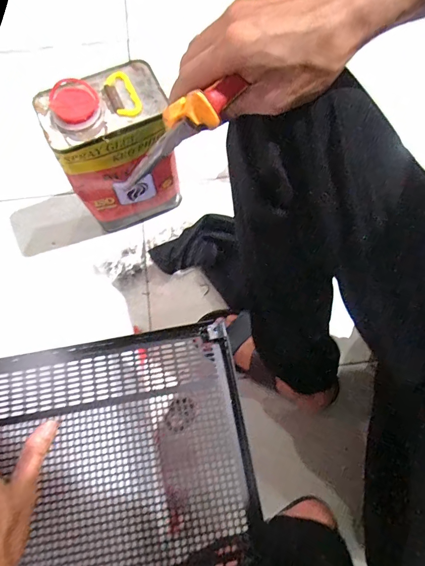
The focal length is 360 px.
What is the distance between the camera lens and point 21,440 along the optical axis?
0.311 metres

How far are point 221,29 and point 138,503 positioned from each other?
1.187 ft

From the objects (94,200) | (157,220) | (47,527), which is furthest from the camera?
(157,220)

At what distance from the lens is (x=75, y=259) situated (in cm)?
66.8

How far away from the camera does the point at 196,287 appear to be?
658 millimetres

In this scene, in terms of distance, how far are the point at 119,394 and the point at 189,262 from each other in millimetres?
367

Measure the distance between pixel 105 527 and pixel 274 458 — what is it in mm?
350

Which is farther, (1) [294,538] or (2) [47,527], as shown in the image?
(1) [294,538]

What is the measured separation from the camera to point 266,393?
607mm

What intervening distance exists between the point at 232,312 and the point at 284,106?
41.7 centimetres

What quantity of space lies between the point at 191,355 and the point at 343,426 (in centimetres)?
37.6

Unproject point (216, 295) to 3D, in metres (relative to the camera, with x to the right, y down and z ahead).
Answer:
(0.007, 0.023, 0.652)

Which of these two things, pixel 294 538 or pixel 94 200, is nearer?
pixel 294 538

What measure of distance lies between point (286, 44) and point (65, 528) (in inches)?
15.58

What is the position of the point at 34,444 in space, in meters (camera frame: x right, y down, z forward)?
(-0.145, 0.132, 0.293)

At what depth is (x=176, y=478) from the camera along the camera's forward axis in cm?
30.6

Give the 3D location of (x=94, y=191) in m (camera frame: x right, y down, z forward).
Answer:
(-0.187, -0.145, 0.570)

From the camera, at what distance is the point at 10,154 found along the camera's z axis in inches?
27.79

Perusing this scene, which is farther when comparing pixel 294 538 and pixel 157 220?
pixel 157 220

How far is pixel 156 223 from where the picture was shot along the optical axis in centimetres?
69.0

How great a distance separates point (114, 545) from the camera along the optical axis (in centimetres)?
29.0

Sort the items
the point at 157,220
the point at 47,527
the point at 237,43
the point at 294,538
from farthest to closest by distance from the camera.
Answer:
the point at 157,220 → the point at 294,538 → the point at 47,527 → the point at 237,43

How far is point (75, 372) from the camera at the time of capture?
0.331 metres
